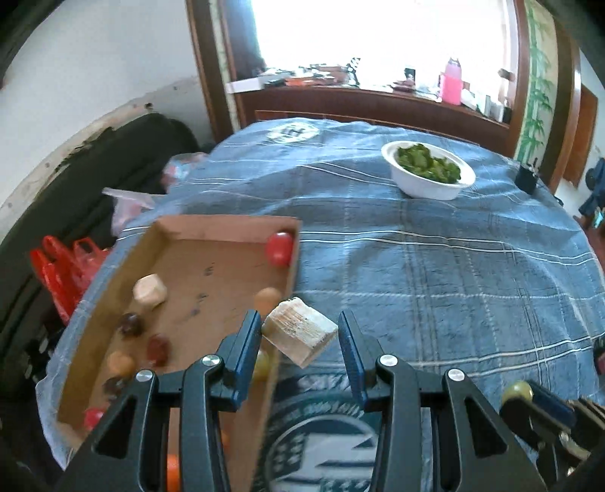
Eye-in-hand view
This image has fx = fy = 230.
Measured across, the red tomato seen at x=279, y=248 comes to 3 cm.
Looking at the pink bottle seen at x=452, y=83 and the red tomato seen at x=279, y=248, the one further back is the pink bottle.
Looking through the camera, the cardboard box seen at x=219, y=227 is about 26 cm away.
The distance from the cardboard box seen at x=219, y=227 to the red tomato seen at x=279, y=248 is 9 cm.
